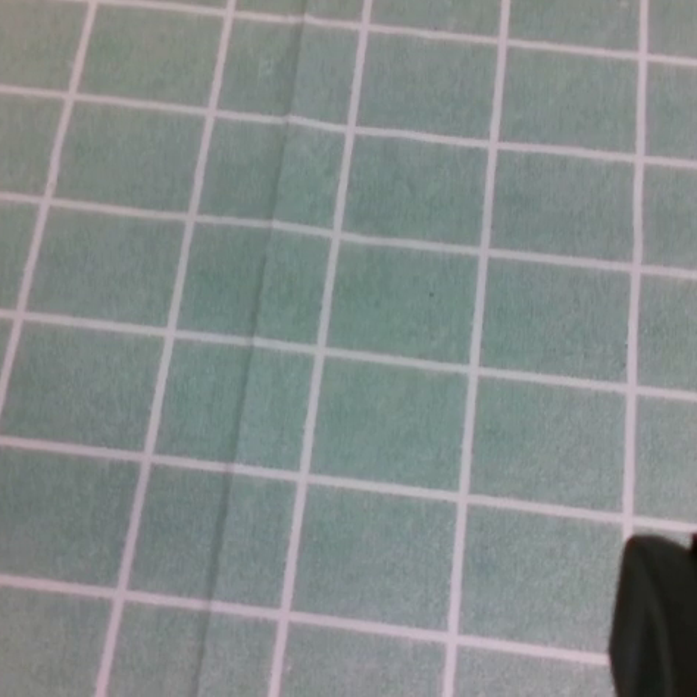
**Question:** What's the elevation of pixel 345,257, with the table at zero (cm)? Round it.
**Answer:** About 0 cm.

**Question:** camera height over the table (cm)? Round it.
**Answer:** About 26 cm.

